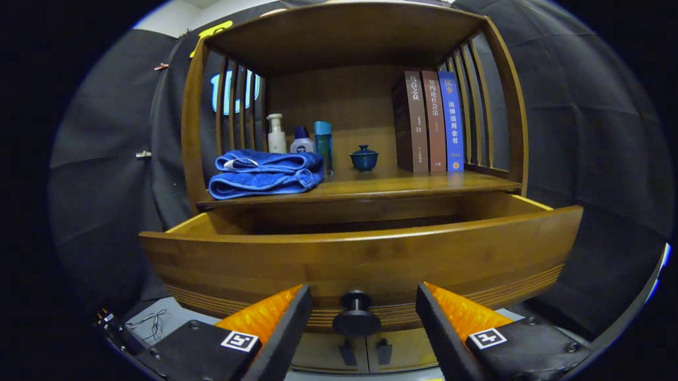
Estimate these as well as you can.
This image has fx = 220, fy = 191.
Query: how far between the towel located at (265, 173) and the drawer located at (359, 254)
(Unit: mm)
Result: ~218 millimeters
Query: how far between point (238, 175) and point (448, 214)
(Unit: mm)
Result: ~394 millimeters
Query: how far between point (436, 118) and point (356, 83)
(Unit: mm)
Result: ~287 millimeters
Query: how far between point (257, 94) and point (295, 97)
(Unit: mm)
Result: ~118 millimeters
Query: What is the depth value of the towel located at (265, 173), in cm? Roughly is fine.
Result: ~31 centimeters
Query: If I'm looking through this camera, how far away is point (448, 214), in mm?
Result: ~397 millimeters
